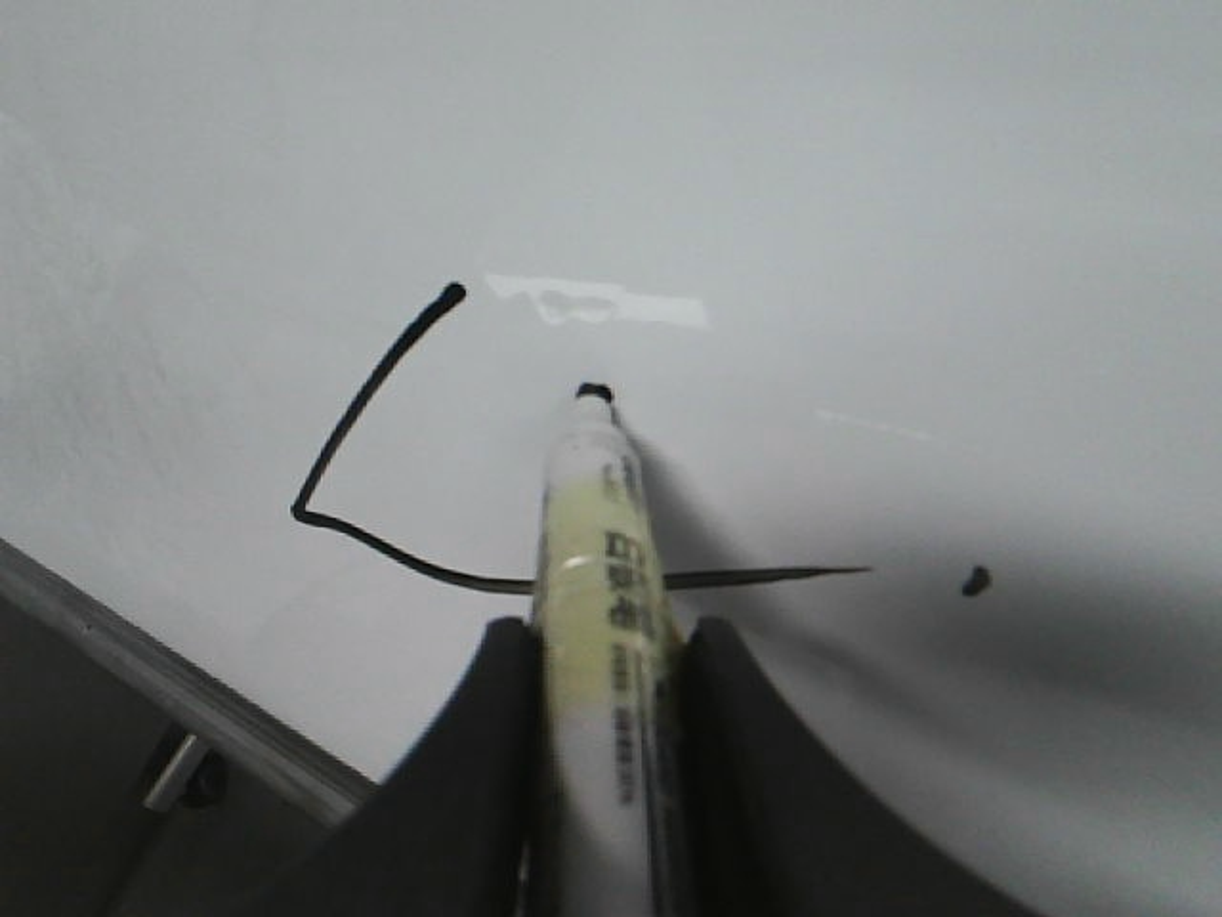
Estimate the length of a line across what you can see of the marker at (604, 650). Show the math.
Actual size ≈ 1.5 cm
Edges: (543, 650), (678, 650)
Apparent size = 678 - 543 = 135 px
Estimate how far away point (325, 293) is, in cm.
20.6
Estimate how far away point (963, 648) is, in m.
0.141
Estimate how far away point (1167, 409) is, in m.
0.118
